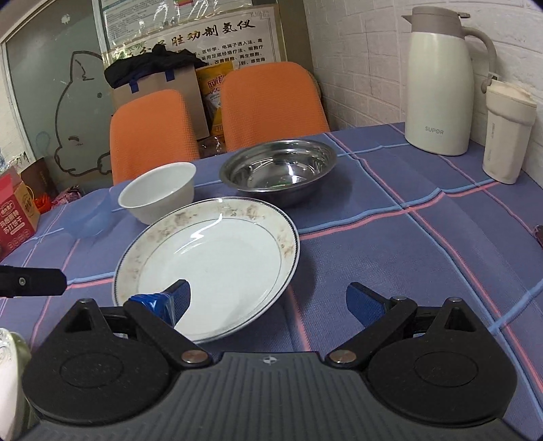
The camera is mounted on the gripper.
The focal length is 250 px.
(1) Tell me: the spot at [157, 62] or the cream thermos jug, which is nearer the camera?
Solution: The cream thermos jug.
(2) Tell me the distance between the camera and the plate at [210, 265]. No need to be exact.
Solution: Roughly 23 cm.
(3) How far is the spot at [301, 250] from me, looking through this camera? No need to be exact.
Solution: Roughly 23 cm.
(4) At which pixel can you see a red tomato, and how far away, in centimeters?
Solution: No red tomato in this image.
(5) If I drew a straight line from the spot at [222, 281] to the spot at [159, 336], how long would it be? No need to be exact.
Solution: Roughly 15 cm.
